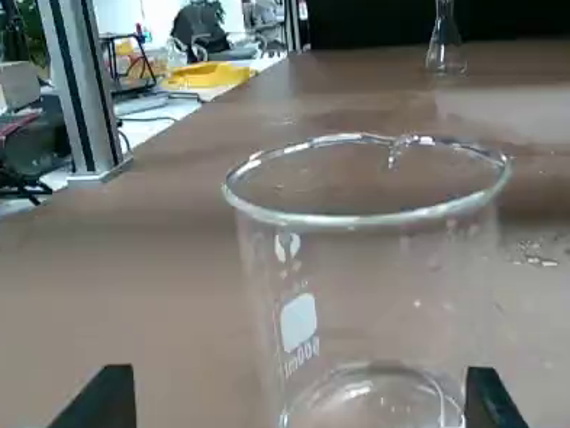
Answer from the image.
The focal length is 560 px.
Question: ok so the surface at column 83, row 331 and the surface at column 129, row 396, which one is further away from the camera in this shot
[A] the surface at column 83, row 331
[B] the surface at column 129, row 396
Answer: [A]

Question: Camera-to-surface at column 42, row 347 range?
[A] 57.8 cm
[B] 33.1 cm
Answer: [B]

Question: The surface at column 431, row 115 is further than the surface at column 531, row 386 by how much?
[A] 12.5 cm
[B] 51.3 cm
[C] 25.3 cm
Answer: [B]

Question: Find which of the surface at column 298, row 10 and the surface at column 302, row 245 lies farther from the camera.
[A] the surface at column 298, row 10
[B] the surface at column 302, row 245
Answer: [A]

